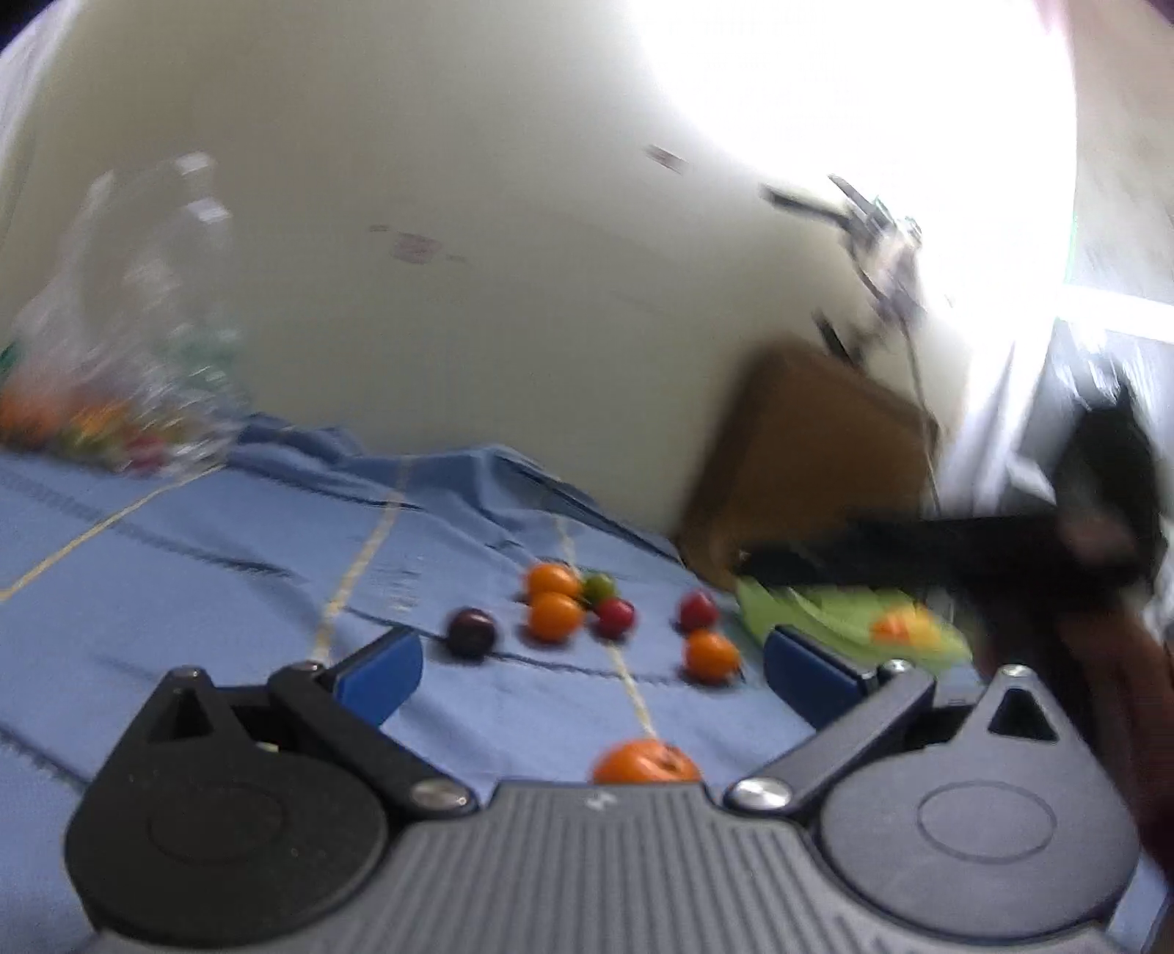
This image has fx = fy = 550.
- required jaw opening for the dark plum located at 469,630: 25 mm
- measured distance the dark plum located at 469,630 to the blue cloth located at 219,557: 145 mm
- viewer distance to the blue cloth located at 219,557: 240 mm
